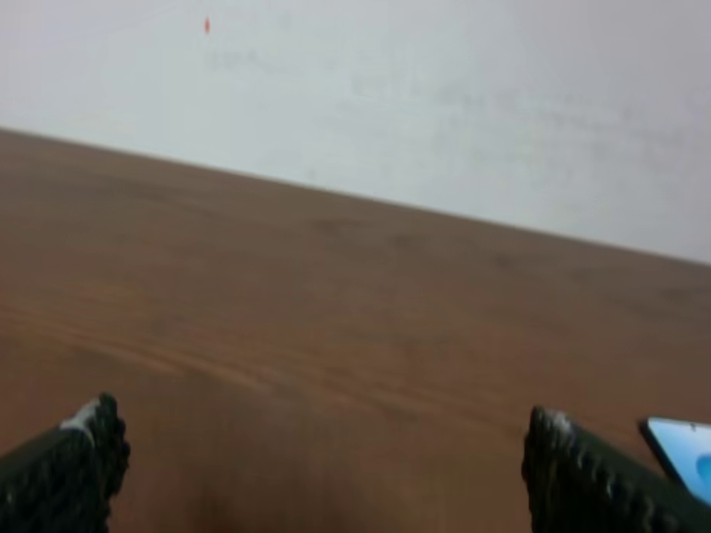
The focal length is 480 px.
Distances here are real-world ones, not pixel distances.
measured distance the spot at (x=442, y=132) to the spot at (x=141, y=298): 38.4 centimeters
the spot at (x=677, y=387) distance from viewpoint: 40.7 centimeters
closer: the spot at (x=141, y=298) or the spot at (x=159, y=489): The spot at (x=159, y=489)
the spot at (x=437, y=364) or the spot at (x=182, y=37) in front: The spot at (x=437, y=364)
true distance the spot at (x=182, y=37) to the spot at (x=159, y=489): 48.4 centimeters
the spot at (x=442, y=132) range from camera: 57.3 centimeters
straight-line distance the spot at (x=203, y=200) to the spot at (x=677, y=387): 48.4 centimeters
